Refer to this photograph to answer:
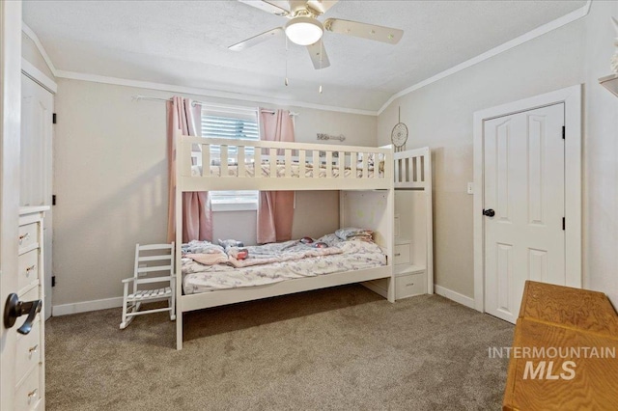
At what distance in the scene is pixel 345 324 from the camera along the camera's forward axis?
98.0 inches

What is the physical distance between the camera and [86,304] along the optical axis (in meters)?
2.79

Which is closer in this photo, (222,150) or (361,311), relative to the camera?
(222,150)

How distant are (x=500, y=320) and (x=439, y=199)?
1328 millimetres

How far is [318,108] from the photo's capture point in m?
3.84

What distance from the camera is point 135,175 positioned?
116 inches

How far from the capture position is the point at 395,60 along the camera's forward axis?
2.85 m

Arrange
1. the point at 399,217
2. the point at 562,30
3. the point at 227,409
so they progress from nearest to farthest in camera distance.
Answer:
the point at 227,409
the point at 562,30
the point at 399,217

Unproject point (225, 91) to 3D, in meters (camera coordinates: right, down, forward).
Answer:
(-1.00, -1.37, 3.32)

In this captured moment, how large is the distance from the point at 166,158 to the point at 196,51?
1157mm

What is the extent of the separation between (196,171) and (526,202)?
278 centimetres

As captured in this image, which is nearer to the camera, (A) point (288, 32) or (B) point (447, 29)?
(A) point (288, 32)

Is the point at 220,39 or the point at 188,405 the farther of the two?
the point at 220,39

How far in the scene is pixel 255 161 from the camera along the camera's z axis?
234 cm

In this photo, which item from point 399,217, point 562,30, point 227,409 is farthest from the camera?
point 399,217

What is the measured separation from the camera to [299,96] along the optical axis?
3631 mm

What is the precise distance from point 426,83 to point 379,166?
127 cm

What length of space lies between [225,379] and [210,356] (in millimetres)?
306

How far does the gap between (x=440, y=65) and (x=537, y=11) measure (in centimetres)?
92

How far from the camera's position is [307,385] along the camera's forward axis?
171 centimetres

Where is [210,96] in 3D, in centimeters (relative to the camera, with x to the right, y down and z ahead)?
(-117, -129, 328)

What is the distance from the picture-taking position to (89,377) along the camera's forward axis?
1.79 metres

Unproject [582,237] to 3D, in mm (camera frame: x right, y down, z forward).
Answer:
(2009, 237, 2035)
